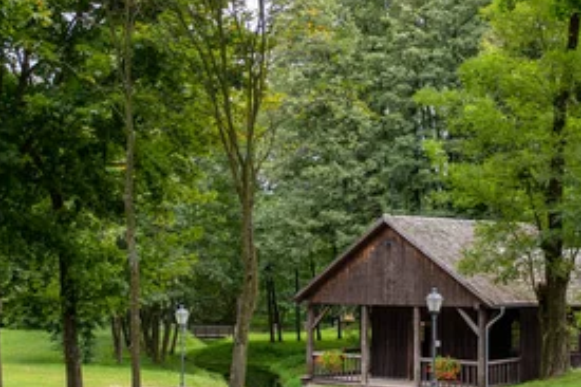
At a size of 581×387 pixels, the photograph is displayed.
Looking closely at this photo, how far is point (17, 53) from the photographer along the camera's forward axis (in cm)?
1752

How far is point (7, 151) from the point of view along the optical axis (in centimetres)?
1589

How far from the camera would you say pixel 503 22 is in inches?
887

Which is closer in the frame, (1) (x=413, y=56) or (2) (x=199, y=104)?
(2) (x=199, y=104)

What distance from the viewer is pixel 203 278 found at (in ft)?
162

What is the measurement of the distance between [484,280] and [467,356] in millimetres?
3104

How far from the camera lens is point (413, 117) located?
135 ft

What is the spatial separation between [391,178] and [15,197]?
25.8 meters

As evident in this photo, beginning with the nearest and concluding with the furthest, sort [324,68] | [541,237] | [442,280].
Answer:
[541,237] → [442,280] → [324,68]

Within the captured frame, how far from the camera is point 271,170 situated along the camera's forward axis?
1722 inches

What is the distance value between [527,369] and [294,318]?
2932 cm

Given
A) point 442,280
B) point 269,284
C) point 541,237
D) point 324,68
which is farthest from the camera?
point 269,284

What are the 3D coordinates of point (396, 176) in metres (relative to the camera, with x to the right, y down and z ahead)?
(4.72, -0.76, 40.61)

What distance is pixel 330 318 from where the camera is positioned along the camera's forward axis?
57.7m

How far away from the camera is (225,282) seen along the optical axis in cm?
4544

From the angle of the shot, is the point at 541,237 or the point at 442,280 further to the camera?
the point at 442,280

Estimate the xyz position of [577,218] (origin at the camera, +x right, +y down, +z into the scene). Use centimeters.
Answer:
(691, 61, 2133)

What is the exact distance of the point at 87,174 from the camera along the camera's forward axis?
17.6m

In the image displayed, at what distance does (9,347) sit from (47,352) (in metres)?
2.65

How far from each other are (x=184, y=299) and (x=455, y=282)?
25.7 metres

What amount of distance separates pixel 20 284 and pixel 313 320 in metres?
13.2

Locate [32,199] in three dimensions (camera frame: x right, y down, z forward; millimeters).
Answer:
(-4544, 122, 17164)

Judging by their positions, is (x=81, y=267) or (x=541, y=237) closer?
(x=81, y=267)
